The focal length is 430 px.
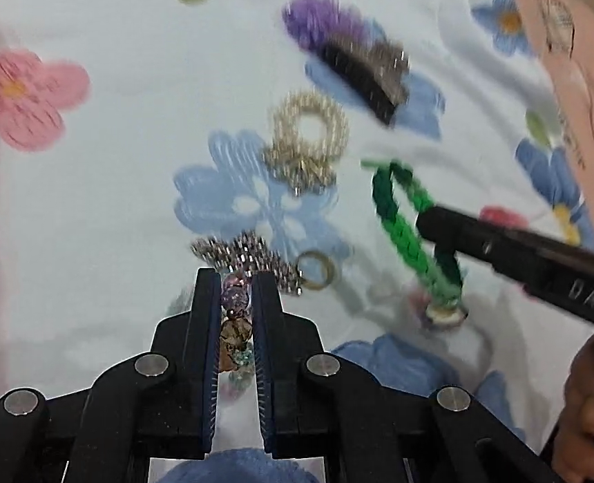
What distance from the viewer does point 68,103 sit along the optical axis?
0.212 meters

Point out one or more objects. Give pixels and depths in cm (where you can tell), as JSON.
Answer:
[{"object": "chain", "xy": [246, 257]}, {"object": "green braid", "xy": [393, 218], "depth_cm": 21.1}, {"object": "beaded bracelet", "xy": [233, 328]}]

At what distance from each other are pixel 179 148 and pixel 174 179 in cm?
2.2

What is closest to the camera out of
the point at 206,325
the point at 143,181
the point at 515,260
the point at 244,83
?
the point at 206,325

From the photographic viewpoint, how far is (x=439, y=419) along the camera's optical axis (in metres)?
0.071

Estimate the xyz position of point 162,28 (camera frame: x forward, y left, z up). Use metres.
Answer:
(0.272, 0.096, 0.155)

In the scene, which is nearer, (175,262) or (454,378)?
(175,262)

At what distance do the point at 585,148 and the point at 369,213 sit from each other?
0.800m

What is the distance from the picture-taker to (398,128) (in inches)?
13.74

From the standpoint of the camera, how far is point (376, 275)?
0.264m

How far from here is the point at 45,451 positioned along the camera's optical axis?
2.43 inches

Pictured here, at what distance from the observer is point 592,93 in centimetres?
88.6

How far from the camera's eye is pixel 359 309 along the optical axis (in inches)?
9.57

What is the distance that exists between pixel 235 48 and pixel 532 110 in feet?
1.660

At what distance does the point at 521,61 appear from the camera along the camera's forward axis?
55.2 centimetres

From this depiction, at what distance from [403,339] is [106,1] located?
1.010 ft

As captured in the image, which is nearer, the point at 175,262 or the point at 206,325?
the point at 206,325

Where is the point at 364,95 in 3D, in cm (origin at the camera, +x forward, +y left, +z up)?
(35.0, -6.1, 12.4)
